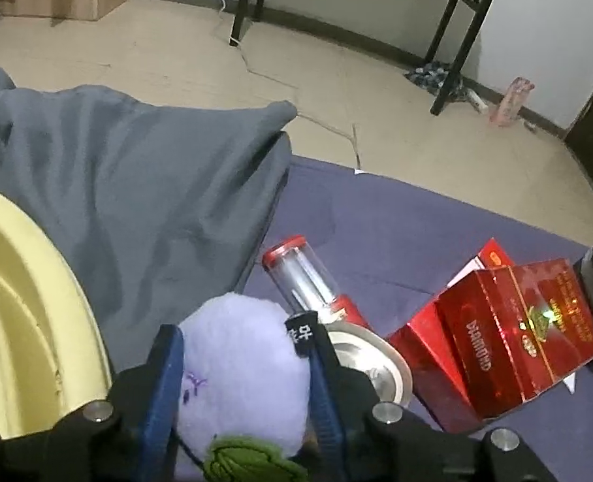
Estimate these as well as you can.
What's the distance to the lilac plush ball seen at <243, 381> from the camera position? (in centimeters) Roughly is fine. Leave out the unit.
=> 10
Measure the straight-line distance from pixel <86, 19> to pixel <192, 86>. (in centimeters) Roughly is fine. Leave out the unit.
=> 61
Determine whether pixel <313, 62> is located at a distance greater than 80 cm from the camera. Return a boolean.
=> true
Any idea how far the red box seen at <514, 338> is from the lilac plush ball seen at <243, 381>? (in centimeters) Roughly is fine. Leave out the unit.
=> 10
Measure pixel <202, 258> to pixel <357, 374>, straight line. (in centimeters) Roughly is fine. Leave out the unit.
=> 10
Please compare the red box seen at <514, 338> and pixel <357, 374> and say which is nearer to the camera.
=> pixel <357, 374>
Looking at this photo, what's the depth of pixel <539, 82>? (in centimeters) Roughly is fine. Leave out the unit.
=> 194
Range to pixel <86, 19>? (in centimeters) Roughly is fine. Leave out the unit.
=> 127
